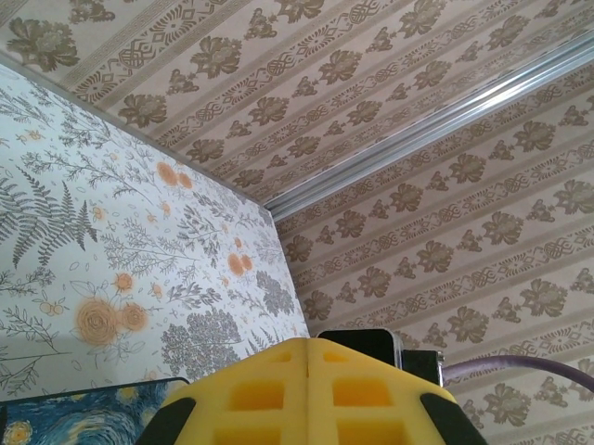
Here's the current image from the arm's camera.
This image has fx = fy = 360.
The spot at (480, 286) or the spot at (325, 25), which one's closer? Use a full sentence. Looking at the spot at (325, 25) and the spot at (480, 286), what sits nearer the lens is the spot at (325, 25).
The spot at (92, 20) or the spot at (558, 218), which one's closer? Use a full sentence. Looking at the spot at (558, 218) and the spot at (92, 20), what sits nearer the lens is the spot at (92, 20).
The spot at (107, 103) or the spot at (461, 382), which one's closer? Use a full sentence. Looking at the spot at (461, 382) and the spot at (107, 103), what sits nearer the lens is the spot at (107, 103).
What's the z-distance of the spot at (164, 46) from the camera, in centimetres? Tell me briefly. The spot at (164, 46) is at a depth of 45.0 cm.
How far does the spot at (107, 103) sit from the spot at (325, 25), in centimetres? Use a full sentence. As the crow flies, the spot at (325, 25) to the spot at (107, 103) is 32.0 cm.
